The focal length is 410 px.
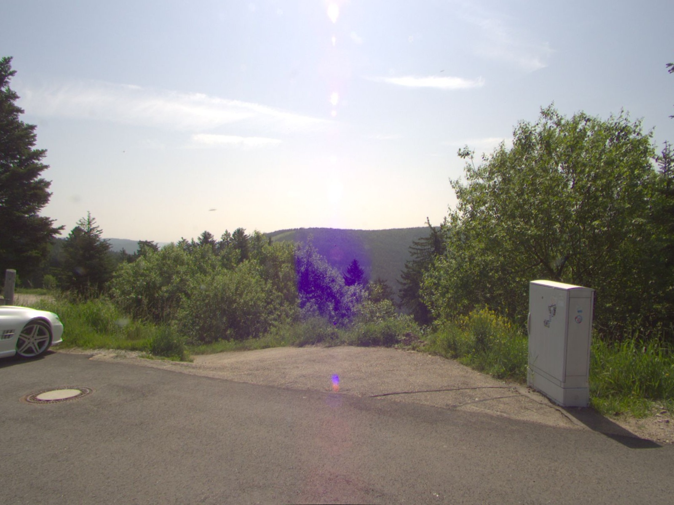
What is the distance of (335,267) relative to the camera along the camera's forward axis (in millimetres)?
20762

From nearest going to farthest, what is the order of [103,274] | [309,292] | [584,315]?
[584,315] → [309,292] → [103,274]

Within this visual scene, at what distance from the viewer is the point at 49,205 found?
18206 millimetres

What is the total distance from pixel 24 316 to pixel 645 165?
44.7 feet

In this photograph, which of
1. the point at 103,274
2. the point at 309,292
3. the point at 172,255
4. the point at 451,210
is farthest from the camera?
the point at 103,274

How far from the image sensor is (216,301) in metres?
15.6

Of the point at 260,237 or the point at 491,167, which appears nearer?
the point at 491,167

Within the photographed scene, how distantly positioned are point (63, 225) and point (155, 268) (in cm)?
658

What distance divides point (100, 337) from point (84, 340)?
0.30 meters

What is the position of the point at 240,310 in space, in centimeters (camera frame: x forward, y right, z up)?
(1510, -355, -206)

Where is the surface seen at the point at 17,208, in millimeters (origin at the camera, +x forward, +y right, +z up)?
(16523, -12889, 1702)

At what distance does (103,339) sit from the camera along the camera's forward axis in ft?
27.0

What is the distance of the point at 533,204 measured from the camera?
29.7 feet

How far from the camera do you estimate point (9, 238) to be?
53.4 feet

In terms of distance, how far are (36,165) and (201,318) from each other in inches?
359

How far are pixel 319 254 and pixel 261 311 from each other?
5.46 meters

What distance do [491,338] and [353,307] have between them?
13433 mm

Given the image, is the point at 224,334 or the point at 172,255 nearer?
the point at 224,334

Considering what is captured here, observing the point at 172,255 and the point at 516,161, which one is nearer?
the point at 516,161

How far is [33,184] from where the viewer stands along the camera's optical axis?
1735 cm

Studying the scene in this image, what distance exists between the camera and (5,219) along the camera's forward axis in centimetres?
1611

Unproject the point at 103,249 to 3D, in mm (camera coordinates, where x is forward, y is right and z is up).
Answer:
(28889, -16465, 201)

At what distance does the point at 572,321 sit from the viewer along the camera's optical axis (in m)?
4.61
